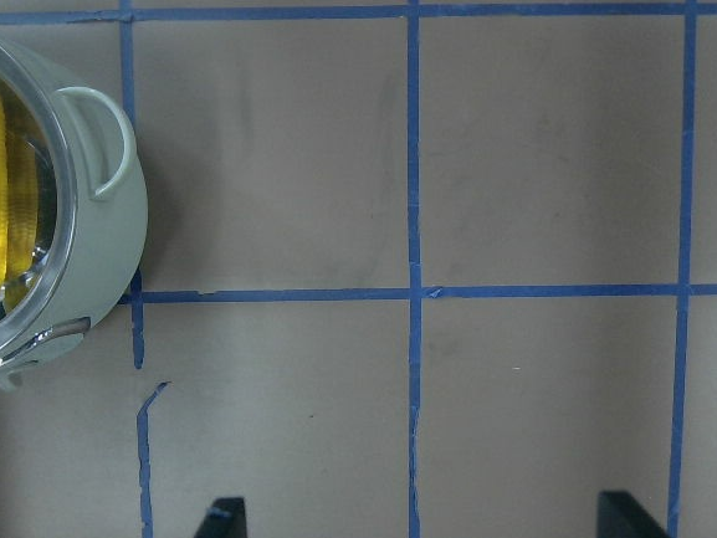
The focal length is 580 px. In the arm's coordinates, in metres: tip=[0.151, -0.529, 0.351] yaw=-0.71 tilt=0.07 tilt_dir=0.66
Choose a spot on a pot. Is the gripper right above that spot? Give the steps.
Pot: pixel (105, 247)
Going straight down, the gripper lands at: (387, 353)
Error right in the image ≈ -0.198 m
Error up in the image ≈ 0.091 m
Image right, in the arm's axes = (cos(yaw), sin(yaw)) = (cos(-0.71), sin(-0.71)) = (0.758, -0.652)
Image up, in the arm's axes = (-sin(yaw), cos(yaw)) = (0.652, 0.758)
Move = error right × image right + error up × image up = -0.198 × (0.758, -0.652) + 0.091 × (0.652, 0.758) = (-0.091, 0.198) m
Target = tip + move = (0.151, -0.529) + (-0.091, 0.198) = (0.060, -0.331) m
Length of the move = √((-0.091)² + 0.198²) = 0.218 m
Lined up (within 0.02 m)? 0.218 ≥ 0.02, so no
